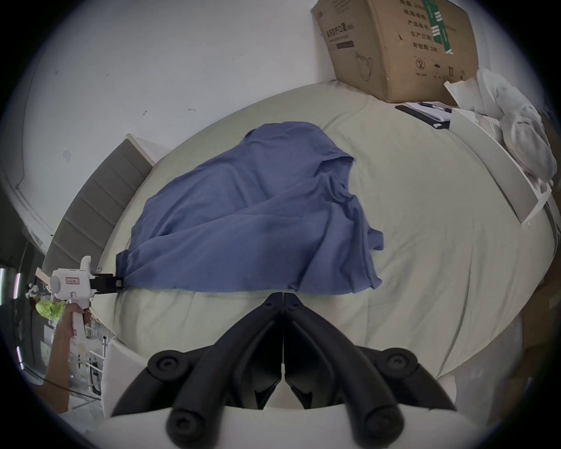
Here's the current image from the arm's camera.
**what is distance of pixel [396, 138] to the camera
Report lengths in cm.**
24.9

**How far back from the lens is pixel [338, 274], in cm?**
15.5

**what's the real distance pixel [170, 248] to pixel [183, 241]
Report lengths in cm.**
3.5

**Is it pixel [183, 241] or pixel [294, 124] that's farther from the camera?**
pixel [294, 124]

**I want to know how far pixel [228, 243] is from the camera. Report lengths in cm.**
20.8

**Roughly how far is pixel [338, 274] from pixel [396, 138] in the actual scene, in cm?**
29.5

